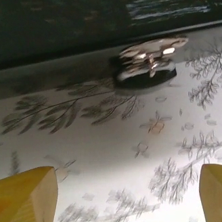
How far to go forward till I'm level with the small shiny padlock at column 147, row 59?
1.0 inches
